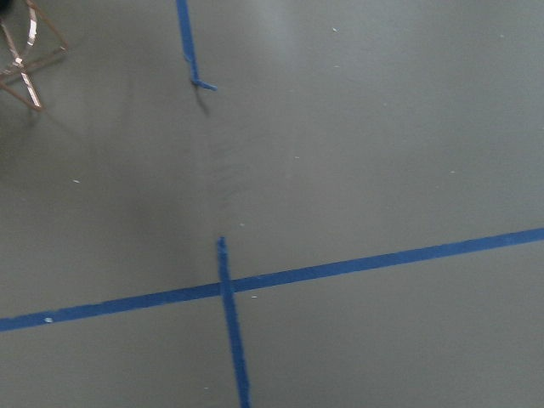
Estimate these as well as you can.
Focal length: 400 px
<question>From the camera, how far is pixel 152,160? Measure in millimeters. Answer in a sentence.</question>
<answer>From the viewpoint of this photo, pixel 152,160 is 331 millimeters away.</answer>
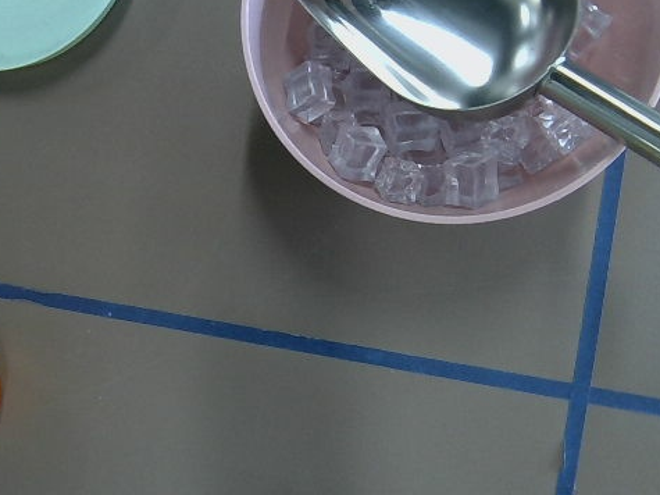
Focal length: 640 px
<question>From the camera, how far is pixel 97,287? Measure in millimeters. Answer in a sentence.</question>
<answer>From the viewpoint of this photo, pixel 97,287 is 404 millimeters away.</answer>
